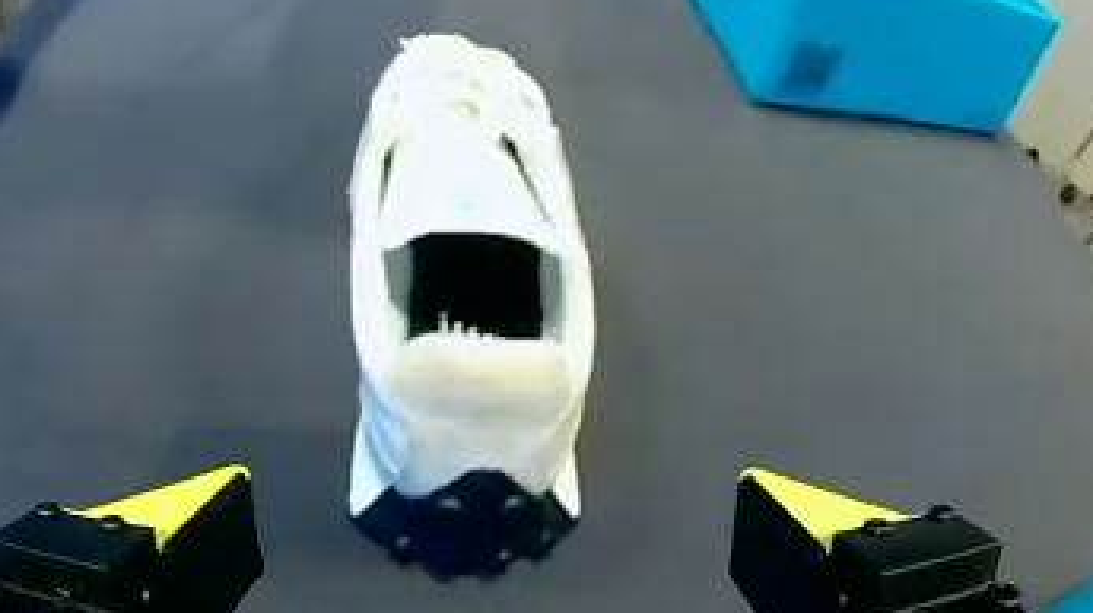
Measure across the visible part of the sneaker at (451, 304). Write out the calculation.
Actual size ≈ 8.4 cm
Endpoints: (354, 304), (592, 304)
Size in pixels = 592 − 354 = 238 px
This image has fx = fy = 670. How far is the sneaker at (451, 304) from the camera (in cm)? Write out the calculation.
Depth = focal length × actual size / size in pixels = 670 × 8.4 / 238 = 23.6 cm
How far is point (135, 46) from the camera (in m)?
0.461
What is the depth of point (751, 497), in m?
0.108
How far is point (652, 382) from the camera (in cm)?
31.5
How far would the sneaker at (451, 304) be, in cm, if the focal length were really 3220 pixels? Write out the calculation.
Depth = focal length × actual size / size in pixels = 3220 × 8.4 / 238 = 113.6 cm
